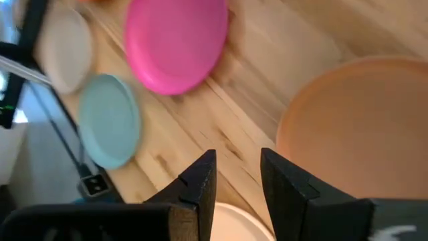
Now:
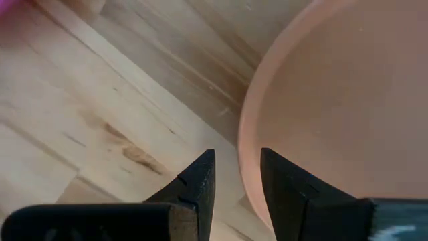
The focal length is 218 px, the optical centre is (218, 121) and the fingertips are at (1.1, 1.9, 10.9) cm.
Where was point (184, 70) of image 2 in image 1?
[255, 107]
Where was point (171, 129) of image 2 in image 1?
[248, 135]
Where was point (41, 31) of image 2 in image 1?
[204, 91]
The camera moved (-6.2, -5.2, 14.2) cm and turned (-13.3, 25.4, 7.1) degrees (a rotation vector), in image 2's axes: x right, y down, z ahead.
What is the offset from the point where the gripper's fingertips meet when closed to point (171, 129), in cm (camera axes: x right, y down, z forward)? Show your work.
In image 1: (248, 135)
Lens distortion: small
With the camera's turn undone = (248, 135) rotated by (13.3, -25.4, -7.1) degrees = (147, 85)
Shift in y = 85 - 129 = -44 px
Pixels from centre = 85 - 121 = -36 px
Depth = (focal length * move down - pixels from centre * move ahead) / shift = (218 * (-5.2) - (-36) * 14.2) / (-44) = (-1133.6 - (-511.2)) / (-44) = -622.4 / (-44) = 14.1 cm
Right of the camera = (x - centre x) * depth / focal length = (171 - 218) * 14.1 / 218 = -3.0 cm
Down from the camera = (y - centre y) * depth / focal length = (129 - 121) * 14.1 / 218 = 0.5 cm
Offset = (right, down, depth) - fingertips = (-3.0, 0.5, 14.1) - (1.1, 1.9, 10.9) = (-4.1, -1.4, 3.2) cm
Between the fingers? no
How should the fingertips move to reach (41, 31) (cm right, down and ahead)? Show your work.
In image 1: (204, 91)
Lens distortion: small
With the camera's turn undone = (204, 91) rotated by (13.3, -25.4, -7.1) degrees = (83, 36)
Shift in x = 83 - 41 = 42 px
Pixels from centre = 83 - 218 = -135 px
Depth = (focal length * move right - pixels from centre * move ahead) / shift = (218 * (-6.2) - (-135) * 14.2) / 42 = (-1351.6 - (-1917)) / 42 = 565.4 / 42 = 13.5 cm
Right of the camera: about -11.2 cm
Down from the camera: about -5.7 cm
Offset = (right, down, depth) - fingertips = (-11.2, -5.7, 13.5) - (1.1, 1.9, 10.9) = (-12.3, -7.6, 2.6) cm
Between the fingers? no
